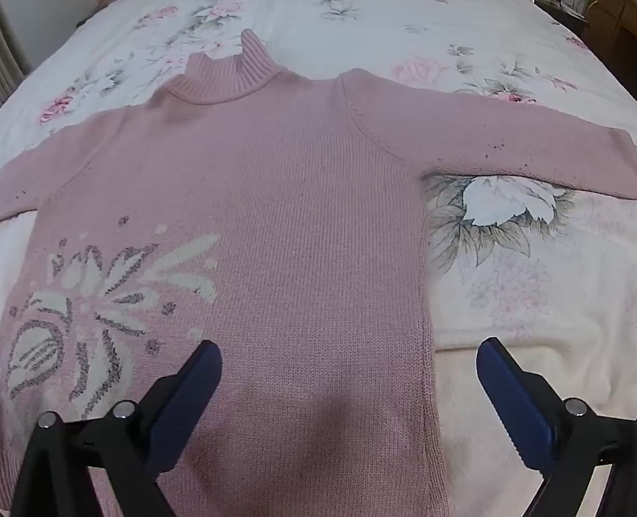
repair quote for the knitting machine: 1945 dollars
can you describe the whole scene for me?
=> a pink knit sweater with a high collar is spread out flat on a bed, with a pale flower design on its front. the bedding underneath is off-white with printed flowers and leaves. two dark gripper fingers with blue inner pads reach in from the bottom of the view.
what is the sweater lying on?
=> a floral bedspread
what depth is the pink turtleneck sweater at x=296, y=207 at
Reply in plain English.
=> The photo places the pink turtleneck sweater at x=296, y=207 at a depth of 263 millimetres.
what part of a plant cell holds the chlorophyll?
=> chlorophyll is held in the chloroplasts.
If I'm looking through this camera, how far away is the white floral bedspread at x=581, y=286? Reply in plain English.
=> The distance from the camera to the white floral bedspread at x=581, y=286 is 196 millimetres.
For the log: distance between the white floral bedspread at x=581, y=286 and the pink turtleneck sweater at x=296, y=207? Reply in plain English.
=> In the real scene, the white floral bedspread at x=581, y=286 and the pink turtleneck sweater at x=296, y=207 are separated by 254 millimetres, point to point.
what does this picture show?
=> a robot gripper held over a pink sweater laid out on a bed with flowery covers.
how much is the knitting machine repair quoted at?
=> the repair is quoted at 1945 dollars.
